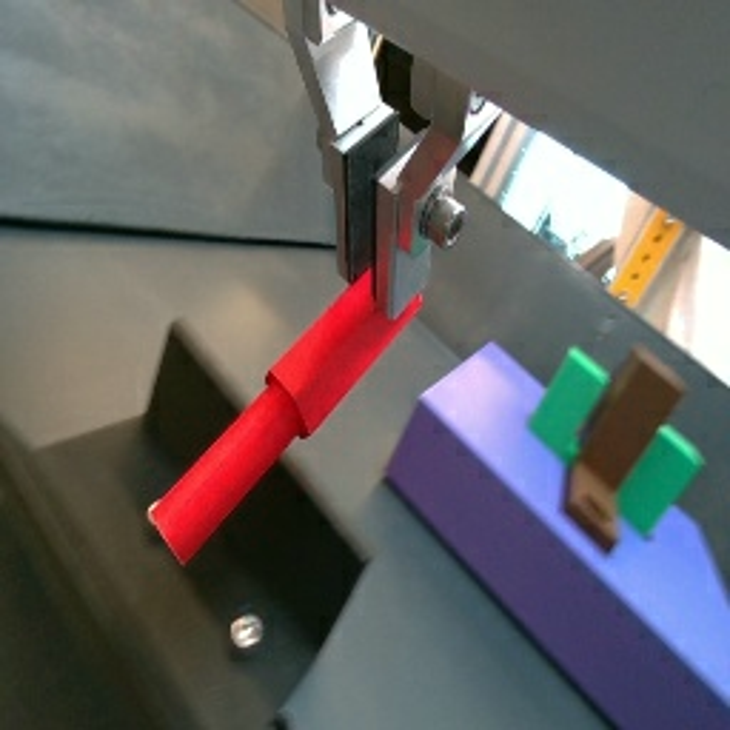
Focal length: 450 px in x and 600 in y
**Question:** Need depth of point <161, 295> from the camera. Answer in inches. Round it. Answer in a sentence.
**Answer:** The camera sees point <161, 295> at a depth of 12 in.

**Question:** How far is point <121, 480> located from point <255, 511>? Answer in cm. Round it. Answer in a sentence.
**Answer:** A straight line from point <121, 480> to point <255, 511> would be 6 cm long.

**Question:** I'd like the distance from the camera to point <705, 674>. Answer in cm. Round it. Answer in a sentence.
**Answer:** The distance from the camera to point <705, 674> is 23 cm.

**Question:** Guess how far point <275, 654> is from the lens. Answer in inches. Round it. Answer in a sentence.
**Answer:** From the lens, point <275, 654> is about 7 in away.

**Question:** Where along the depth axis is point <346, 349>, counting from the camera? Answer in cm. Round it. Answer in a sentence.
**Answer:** The estimated depth of point <346, 349> from the camera is 15 cm.

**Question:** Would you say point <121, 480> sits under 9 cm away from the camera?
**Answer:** no

